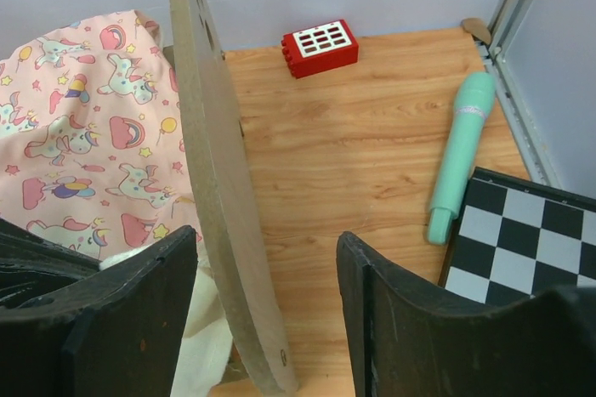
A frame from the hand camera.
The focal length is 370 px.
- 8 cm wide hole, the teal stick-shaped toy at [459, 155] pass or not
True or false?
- true
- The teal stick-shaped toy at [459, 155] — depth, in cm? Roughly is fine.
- I'd say 42 cm.
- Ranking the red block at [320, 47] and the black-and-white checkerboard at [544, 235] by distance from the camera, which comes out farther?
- The red block, I'd say.
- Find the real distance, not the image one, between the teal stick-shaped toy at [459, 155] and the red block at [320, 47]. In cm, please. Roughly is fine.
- Somewhere around 25 cm.
